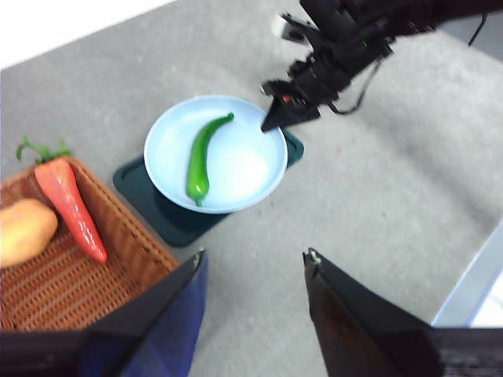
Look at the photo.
Passing an item from the spot of the potato @ (28, 223) to the spot of the pepper @ (198, 182), which image direction does it move: right or left? Format: JSON

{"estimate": "right"}

Because of the potato @ (28, 223), which side of the frame is the safe lane, left or right? Format: JSON

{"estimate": "right"}

